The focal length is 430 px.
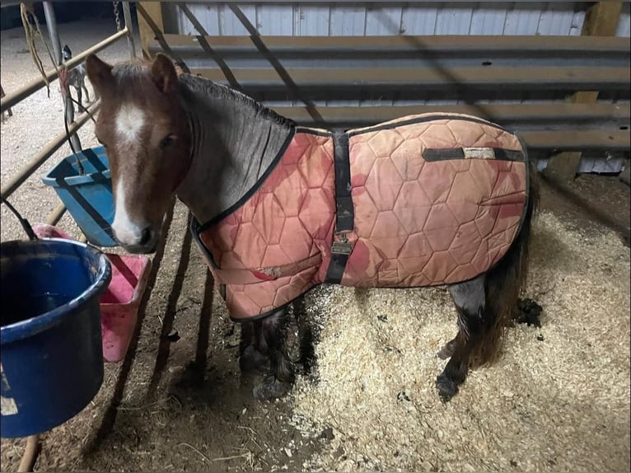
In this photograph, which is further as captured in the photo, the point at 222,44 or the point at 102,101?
the point at 222,44

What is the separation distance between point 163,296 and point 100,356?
98 cm

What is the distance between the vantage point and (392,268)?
55.9 inches

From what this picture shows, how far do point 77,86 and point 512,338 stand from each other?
2.05 m

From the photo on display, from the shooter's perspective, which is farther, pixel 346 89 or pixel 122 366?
pixel 346 89

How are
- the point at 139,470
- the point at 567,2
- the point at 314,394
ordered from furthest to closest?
the point at 314,394, the point at 139,470, the point at 567,2

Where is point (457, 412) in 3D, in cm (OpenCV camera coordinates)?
(54, 67, 163)

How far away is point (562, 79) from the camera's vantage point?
1.02m

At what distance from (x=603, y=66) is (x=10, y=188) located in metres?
1.42

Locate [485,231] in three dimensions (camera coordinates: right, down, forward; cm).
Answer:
(56, -2, 140)

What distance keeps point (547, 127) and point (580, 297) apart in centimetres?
41

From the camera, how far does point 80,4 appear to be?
1.55 metres

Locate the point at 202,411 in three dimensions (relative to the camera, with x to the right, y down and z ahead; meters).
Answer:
(-0.44, 0.68, 1.66)

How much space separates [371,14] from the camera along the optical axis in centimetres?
278

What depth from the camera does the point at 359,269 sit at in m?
1.42

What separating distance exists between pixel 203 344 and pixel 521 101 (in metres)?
1.70

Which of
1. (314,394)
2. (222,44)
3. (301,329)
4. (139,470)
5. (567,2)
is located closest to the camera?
(567,2)

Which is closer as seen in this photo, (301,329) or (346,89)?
(301,329)

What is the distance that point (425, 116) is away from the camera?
4.83 ft

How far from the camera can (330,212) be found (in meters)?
1.32

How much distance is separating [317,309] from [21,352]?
1.39 metres

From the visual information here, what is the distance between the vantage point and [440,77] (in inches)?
102

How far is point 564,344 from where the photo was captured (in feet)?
3.26
